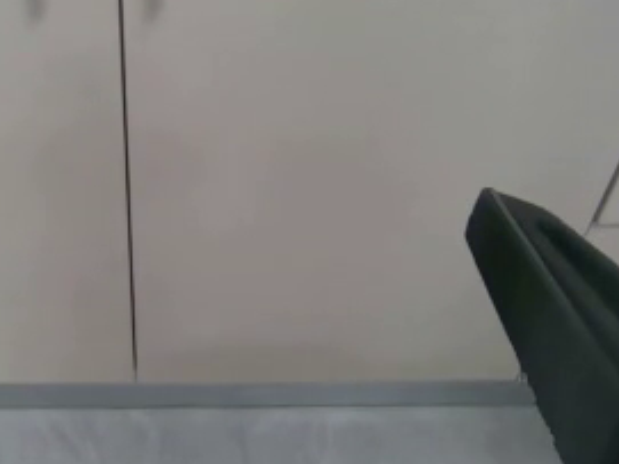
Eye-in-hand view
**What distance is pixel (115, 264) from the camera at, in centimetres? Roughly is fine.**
Approximately 65 centimetres

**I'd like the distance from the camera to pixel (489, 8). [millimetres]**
Approximately 560 millimetres

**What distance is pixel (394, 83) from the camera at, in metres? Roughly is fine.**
Approximately 0.58 metres

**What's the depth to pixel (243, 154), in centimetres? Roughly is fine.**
Approximately 60 centimetres

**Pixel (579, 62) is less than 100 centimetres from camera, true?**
Yes

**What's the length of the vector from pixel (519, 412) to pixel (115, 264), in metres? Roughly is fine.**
Approximately 0.55 metres

